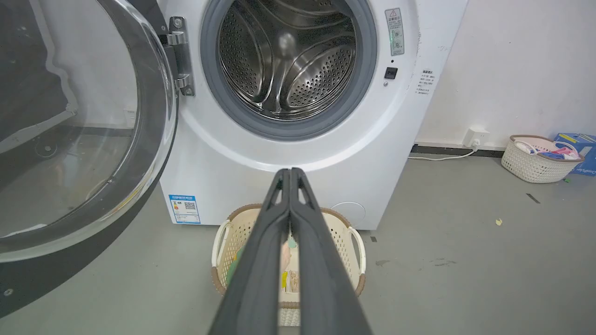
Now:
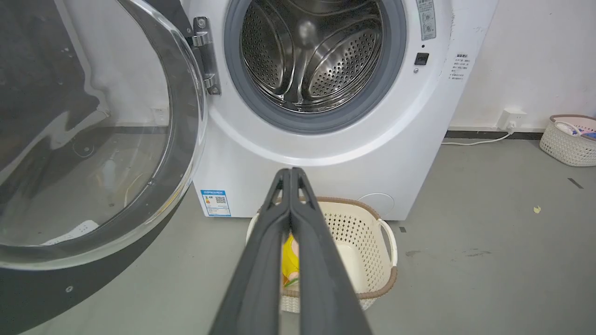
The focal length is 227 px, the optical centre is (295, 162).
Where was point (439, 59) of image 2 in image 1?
[407, 74]
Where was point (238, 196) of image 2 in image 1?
[208, 202]
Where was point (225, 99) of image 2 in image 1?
[199, 101]
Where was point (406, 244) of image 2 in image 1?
[376, 253]
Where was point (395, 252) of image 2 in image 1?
[363, 260]
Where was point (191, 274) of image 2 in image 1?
[153, 284]
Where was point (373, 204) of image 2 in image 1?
[345, 213]
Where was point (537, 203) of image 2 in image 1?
[498, 215]
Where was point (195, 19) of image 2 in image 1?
[172, 18]
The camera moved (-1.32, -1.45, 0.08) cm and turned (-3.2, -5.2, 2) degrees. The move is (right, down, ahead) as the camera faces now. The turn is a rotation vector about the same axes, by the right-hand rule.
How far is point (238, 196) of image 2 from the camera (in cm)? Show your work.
In image 1: (208, 202)
Lens distortion: small
Corrected for the turn = (208, 202) rotated by (3.2, 5.2, -2) degrees = (233, 191)
Disparity in x = 233 - 238 = -5 px, too small to triangulate
Depth by eye ≈ 62.5 cm
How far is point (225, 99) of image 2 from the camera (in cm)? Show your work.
In image 1: (199, 101)
Lens distortion: small
Corrected for the turn = (199, 101) rotated by (3.2, 5.2, -2) degrees = (219, 93)
Disparity in x = 219 - 225 = -6 px, too small to triangulate
Depth by eye ≈ 48.0 cm
